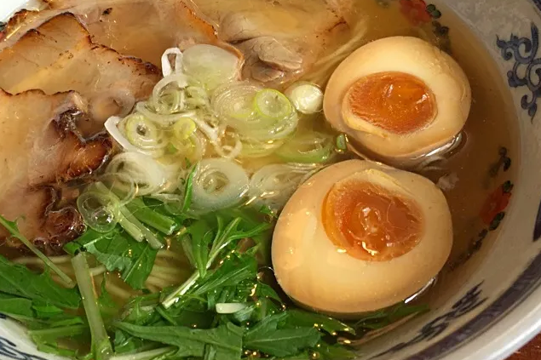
Grasp planning: width of the soft boiled egg half at (361, 238) in centimeters? Spell it out. Answer: Four centimetres
dist the soft boiled egg half at (361, 238) to the chashu pork slice at (119, 14) in centimeters? Spell it out. Answer: Eleven centimetres
